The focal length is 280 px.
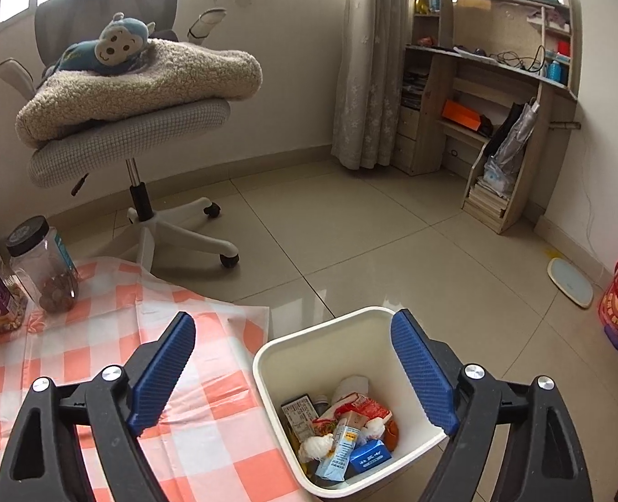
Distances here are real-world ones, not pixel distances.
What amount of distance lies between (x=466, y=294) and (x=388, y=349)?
52.6 centimetres

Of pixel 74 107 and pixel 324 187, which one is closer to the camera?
pixel 74 107

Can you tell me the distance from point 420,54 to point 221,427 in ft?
5.468

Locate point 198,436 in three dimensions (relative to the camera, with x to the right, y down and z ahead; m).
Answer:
(-0.122, 0.215, 0.252)

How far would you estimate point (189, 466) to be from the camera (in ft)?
0.725

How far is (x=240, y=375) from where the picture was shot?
32.3cm

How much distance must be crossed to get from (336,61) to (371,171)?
2.098 feet

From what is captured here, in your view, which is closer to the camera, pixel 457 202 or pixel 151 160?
pixel 151 160

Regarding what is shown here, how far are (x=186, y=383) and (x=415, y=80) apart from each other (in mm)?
1584

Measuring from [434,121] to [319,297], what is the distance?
1180 millimetres

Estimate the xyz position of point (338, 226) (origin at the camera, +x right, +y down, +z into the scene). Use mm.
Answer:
(110, -91, 1050)

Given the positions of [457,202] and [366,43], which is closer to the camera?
[366,43]

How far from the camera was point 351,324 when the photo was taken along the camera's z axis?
404mm

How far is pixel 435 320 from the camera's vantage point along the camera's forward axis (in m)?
0.722

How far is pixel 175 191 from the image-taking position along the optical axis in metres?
1.224

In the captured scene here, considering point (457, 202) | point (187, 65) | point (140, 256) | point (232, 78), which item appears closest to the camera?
point (187, 65)

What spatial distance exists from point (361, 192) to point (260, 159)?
53.5 centimetres

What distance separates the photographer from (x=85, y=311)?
363mm

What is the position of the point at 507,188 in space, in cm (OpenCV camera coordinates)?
(86.4, -26.0, 97.4)

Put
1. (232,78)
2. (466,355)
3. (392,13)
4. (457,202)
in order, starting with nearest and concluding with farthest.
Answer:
(232,78) → (466,355) → (392,13) → (457,202)

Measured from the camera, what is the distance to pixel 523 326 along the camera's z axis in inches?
26.52

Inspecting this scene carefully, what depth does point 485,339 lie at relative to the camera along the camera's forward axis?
0.657m

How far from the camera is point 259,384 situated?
31.1 centimetres
